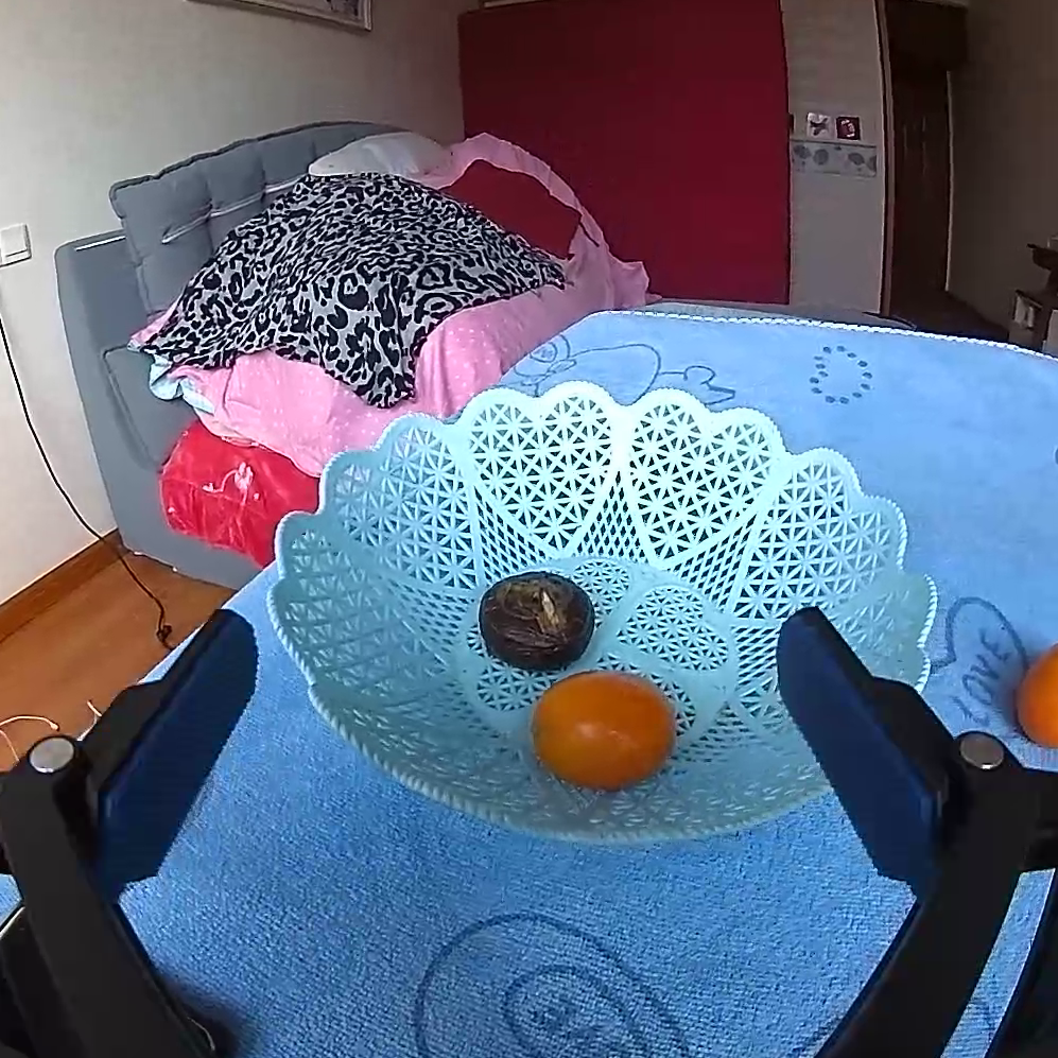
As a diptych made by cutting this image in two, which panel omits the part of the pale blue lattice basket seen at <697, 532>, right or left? Left
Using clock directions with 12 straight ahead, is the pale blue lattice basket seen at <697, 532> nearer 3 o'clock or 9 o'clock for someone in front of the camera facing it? 9 o'clock
